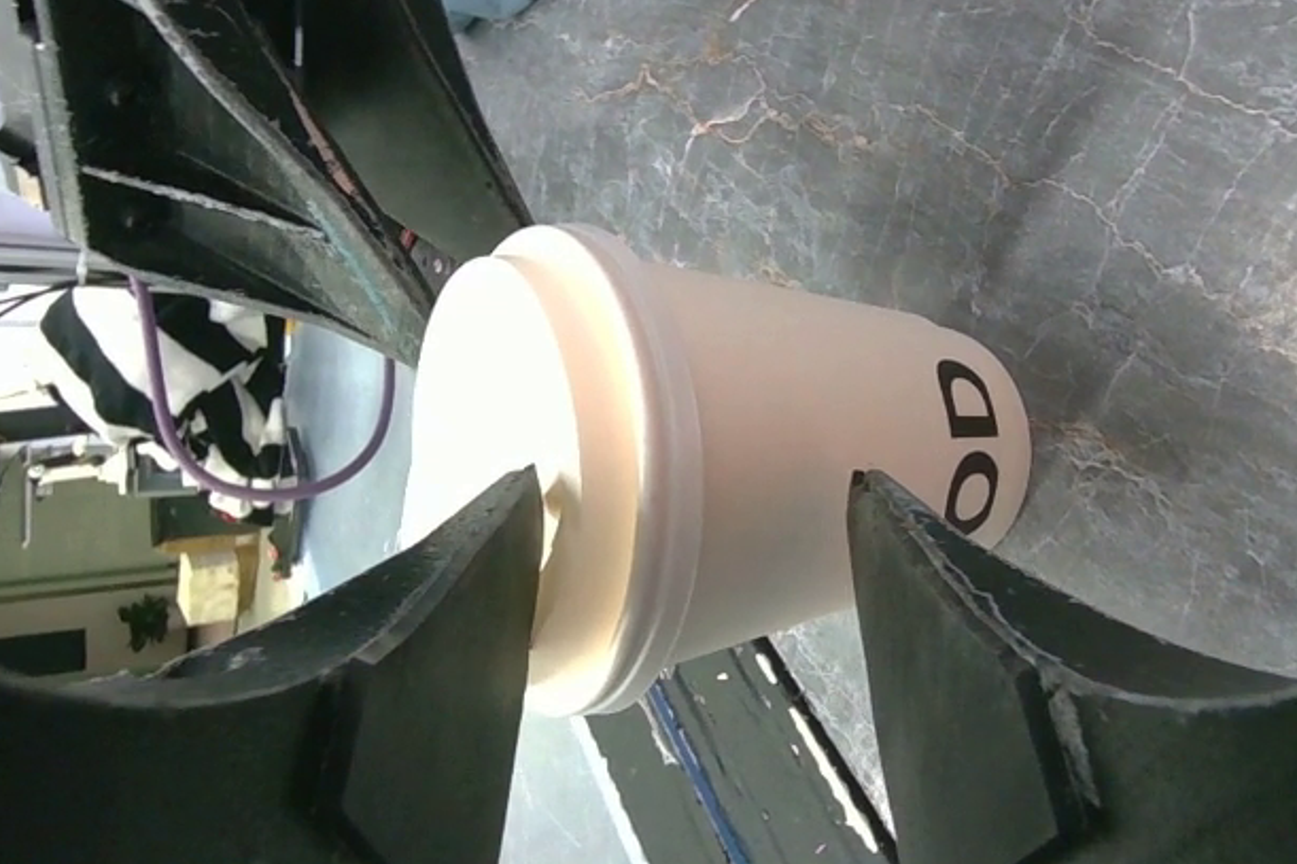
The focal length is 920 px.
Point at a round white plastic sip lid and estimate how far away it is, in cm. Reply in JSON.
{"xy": [550, 366], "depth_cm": 14.3}
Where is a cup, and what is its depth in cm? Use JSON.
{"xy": [695, 393], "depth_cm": 14.5}
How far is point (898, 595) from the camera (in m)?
0.113
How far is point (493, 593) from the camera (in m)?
0.112
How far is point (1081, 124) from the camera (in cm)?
19.9
